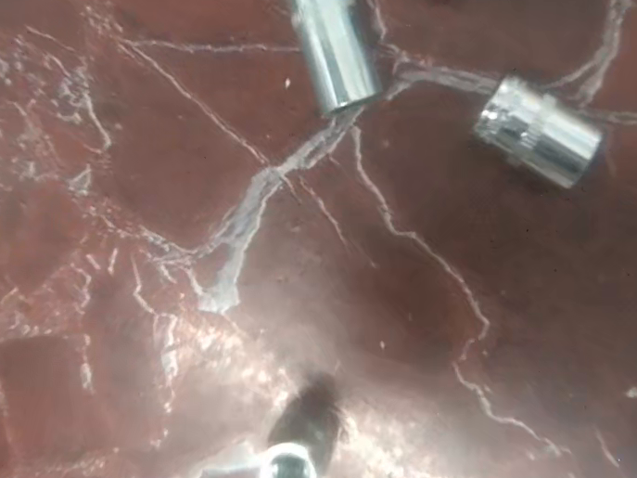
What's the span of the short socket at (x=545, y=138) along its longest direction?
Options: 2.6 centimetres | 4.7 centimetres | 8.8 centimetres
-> 2.6 centimetres
